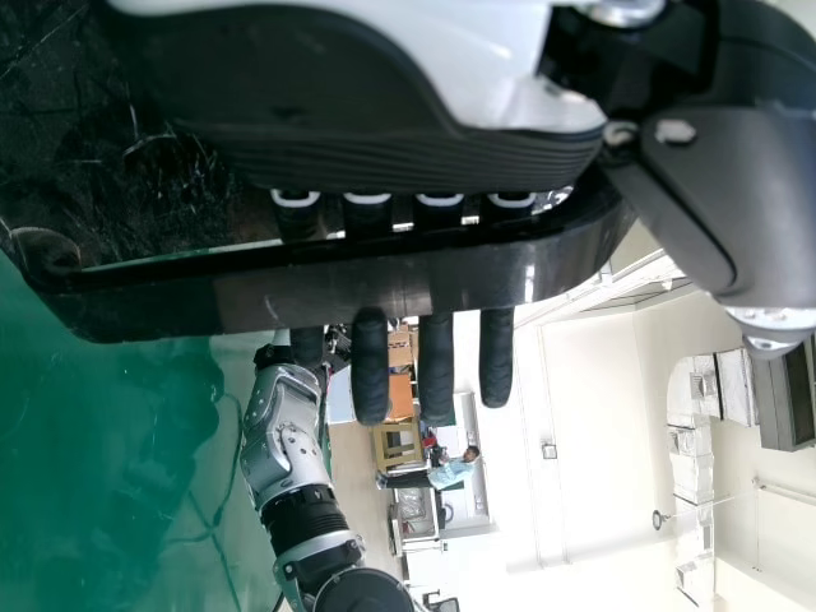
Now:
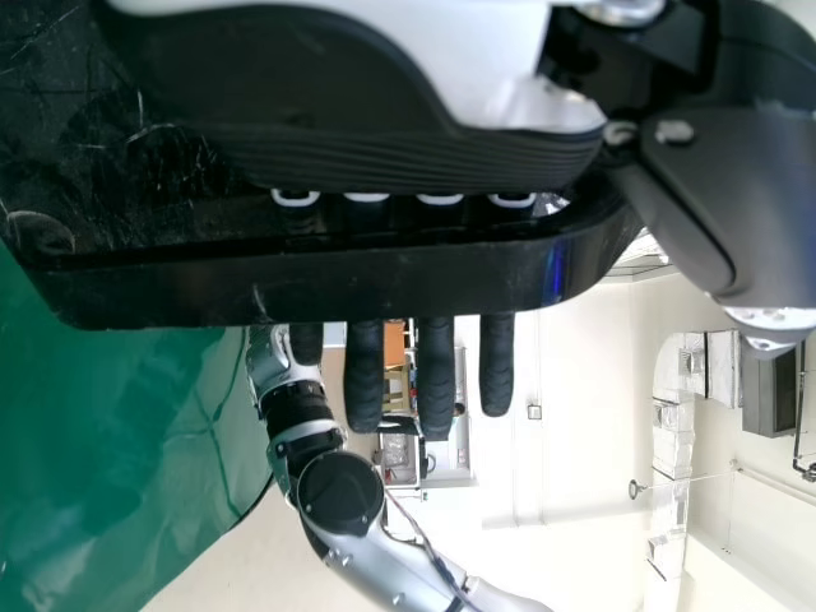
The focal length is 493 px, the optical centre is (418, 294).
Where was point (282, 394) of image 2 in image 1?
[285, 504]
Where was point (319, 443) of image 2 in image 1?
[333, 560]
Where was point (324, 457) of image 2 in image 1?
[341, 577]
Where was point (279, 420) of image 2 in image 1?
[285, 535]
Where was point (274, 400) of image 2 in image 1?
[277, 511]
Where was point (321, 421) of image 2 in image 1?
[334, 533]
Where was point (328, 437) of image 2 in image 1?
[343, 552]
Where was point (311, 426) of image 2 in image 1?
[323, 540]
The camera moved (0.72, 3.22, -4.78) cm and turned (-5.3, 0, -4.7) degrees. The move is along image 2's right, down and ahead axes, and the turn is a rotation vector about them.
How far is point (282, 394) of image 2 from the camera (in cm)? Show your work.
Same point in image 1: (285, 504)
Lens distortion: too large to triangulate
Depth by eye: about 40.6 cm
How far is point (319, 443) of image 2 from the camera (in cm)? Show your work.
Same point in image 1: (333, 560)
Lens distortion: too large to triangulate
Depth by eye: about 36.9 cm
